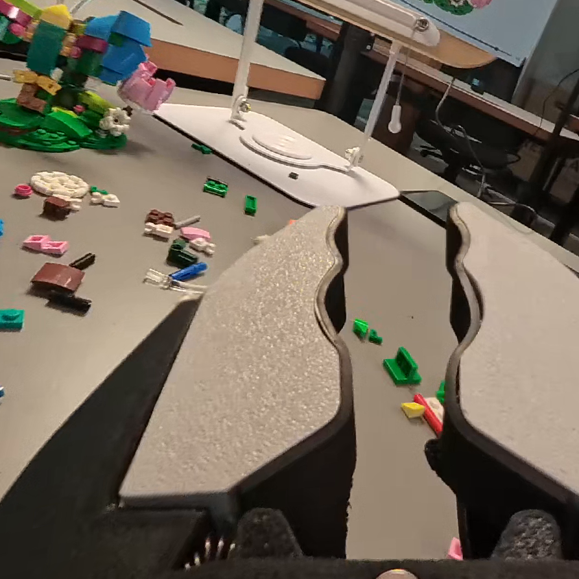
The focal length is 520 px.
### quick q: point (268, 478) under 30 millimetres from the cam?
No

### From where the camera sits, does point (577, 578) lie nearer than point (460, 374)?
Yes

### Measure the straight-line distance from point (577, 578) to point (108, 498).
54 millimetres

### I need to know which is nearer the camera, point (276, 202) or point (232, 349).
Point (232, 349)

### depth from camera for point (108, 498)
72 millimetres

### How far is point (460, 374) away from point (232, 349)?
36 millimetres

